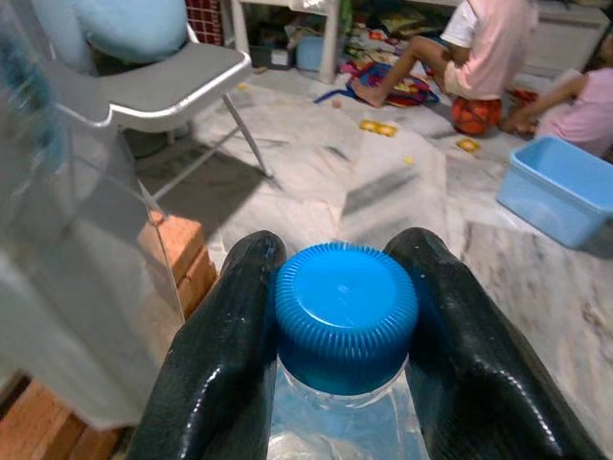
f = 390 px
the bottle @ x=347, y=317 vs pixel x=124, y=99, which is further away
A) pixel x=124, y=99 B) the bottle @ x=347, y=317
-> A
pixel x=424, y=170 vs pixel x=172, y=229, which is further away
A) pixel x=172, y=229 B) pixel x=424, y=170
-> B
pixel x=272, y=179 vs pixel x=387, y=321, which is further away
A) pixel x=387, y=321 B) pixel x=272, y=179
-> B
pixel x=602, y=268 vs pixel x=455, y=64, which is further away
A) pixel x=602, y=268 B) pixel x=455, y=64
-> B
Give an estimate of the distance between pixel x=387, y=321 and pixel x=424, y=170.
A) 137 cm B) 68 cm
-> A
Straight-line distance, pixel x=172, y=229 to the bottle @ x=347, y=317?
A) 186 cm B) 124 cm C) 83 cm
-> C
